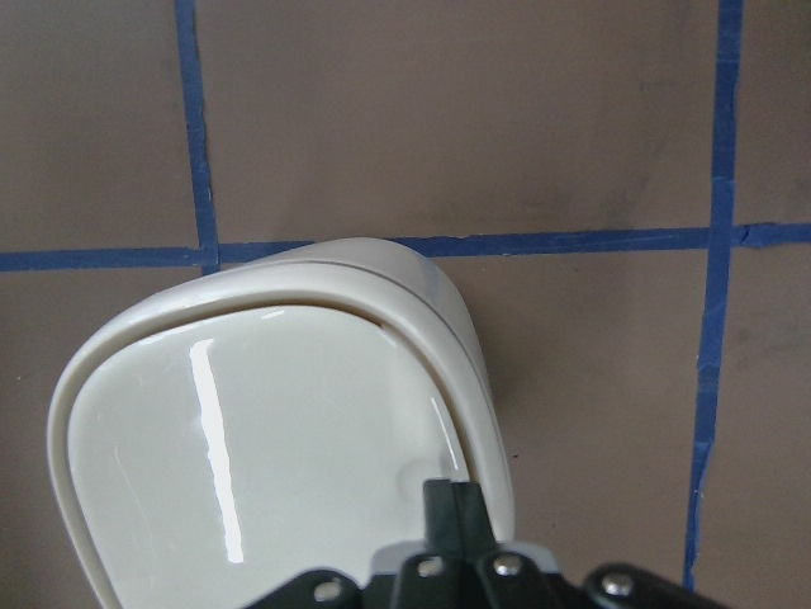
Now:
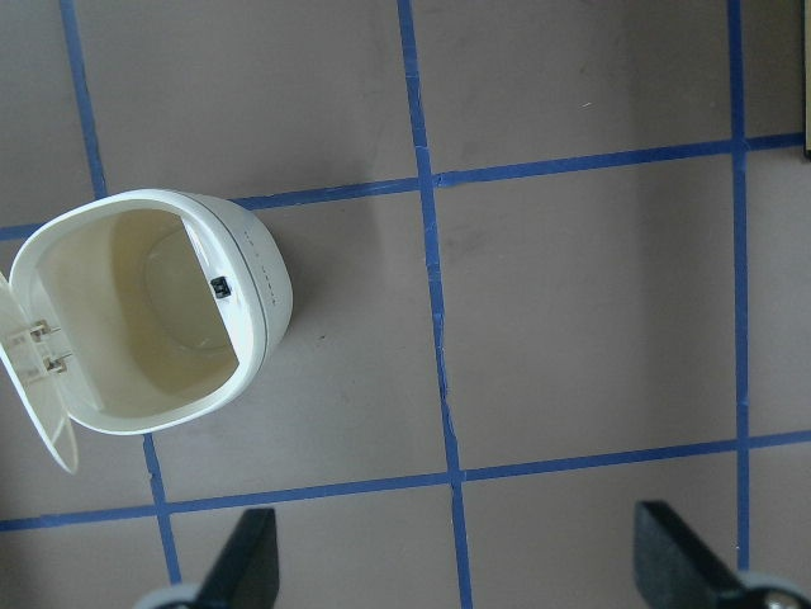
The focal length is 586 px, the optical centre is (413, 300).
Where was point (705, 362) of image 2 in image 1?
out of view
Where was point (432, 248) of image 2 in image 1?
[713, 341]
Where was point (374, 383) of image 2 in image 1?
[584, 532]
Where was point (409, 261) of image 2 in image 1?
[671, 359]
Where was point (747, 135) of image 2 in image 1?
out of view
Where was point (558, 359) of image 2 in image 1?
out of view
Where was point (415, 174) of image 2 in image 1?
[704, 222]
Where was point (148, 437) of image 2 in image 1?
hidden
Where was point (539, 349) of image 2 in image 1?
out of view
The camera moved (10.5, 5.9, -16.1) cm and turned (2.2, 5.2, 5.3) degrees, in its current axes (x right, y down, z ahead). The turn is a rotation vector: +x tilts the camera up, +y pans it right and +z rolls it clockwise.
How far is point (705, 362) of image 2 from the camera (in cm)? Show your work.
In image 1: out of view, so can't triangulate
Depth by eye ≈ 47.1 cm
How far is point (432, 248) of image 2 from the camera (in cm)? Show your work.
In image 1: (713, 341)
Lens distortion: small
Without the rotation = (713, 341) rotated by (-2.2, -5.2, -5.3) degrees = (653, 337)
Shift in x = 653 - 432 = 221 px
Pixels from centre = 653 - 413 = 240 px
Depth = (focal length × move right - pixels from centre × move ahead) / shift = (586 × 10.5 - 240 × (-16.1)) / 221 = (6153 - (-3864)) / 221 = 10017 / 221 = 45.3 cm
